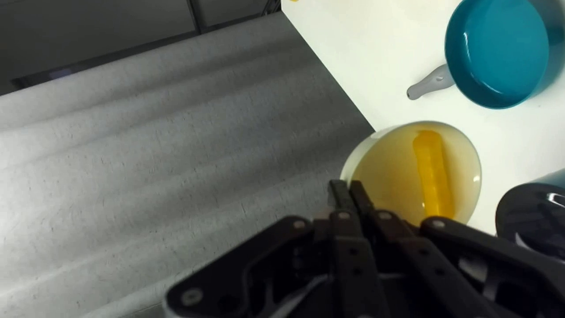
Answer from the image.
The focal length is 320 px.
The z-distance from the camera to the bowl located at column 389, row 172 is 0.18 m.
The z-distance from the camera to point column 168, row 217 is 0.94 m.
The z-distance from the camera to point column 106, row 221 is 0.93 m.
